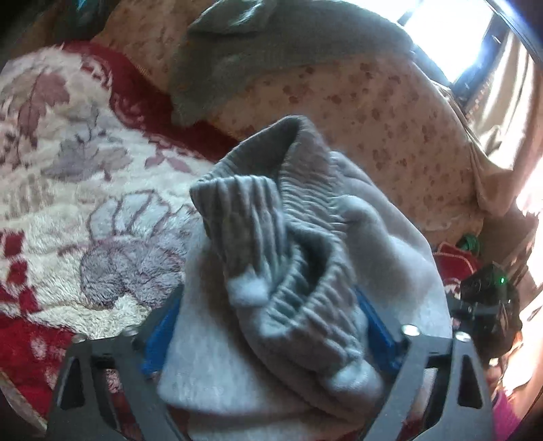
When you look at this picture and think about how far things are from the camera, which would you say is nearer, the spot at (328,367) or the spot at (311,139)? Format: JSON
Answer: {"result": "spot at (328,367)"}
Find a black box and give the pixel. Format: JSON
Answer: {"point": null}
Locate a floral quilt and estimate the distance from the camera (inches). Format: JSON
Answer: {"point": [390, 119], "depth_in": 16}
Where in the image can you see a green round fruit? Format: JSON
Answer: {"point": null}
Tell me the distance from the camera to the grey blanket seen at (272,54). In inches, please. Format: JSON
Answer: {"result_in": 12}
